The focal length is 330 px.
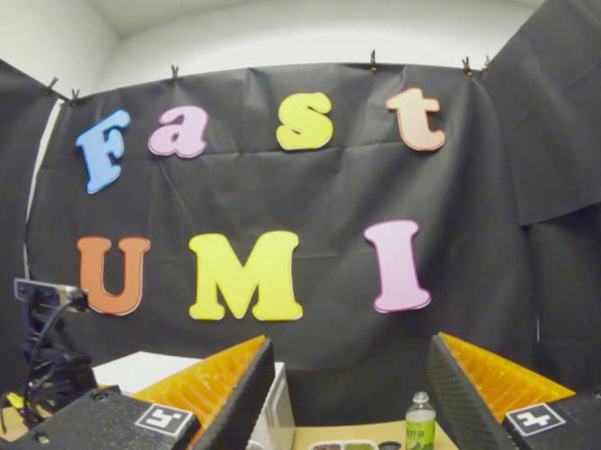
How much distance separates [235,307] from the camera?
909 millimetres

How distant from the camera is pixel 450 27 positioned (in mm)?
1481

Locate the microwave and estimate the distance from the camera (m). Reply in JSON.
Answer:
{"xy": [277, 436], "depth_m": 0.486}

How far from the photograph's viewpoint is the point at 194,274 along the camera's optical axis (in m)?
0.945

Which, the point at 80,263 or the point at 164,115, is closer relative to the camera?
the point at 80,263

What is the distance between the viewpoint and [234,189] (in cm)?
100.4

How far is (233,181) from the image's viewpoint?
3.313 ft

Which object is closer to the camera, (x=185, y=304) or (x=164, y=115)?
(x=185, y=304)

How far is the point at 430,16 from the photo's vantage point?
1.516 metres

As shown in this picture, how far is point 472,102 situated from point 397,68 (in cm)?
33.5

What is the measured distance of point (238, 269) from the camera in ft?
3.089

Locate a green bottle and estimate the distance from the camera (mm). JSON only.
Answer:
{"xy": [420, 426], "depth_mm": 474}

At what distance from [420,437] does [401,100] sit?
1.155m

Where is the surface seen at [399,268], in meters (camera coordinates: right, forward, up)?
(0.284, 0.876, -0.146)

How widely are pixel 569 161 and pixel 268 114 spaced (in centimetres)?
98.0

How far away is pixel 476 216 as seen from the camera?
2.946ft

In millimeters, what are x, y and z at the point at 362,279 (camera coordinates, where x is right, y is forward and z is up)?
(177, 886, -179)

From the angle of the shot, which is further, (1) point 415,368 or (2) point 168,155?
(2) point 168,155

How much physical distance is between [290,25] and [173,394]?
210.5 centimetres
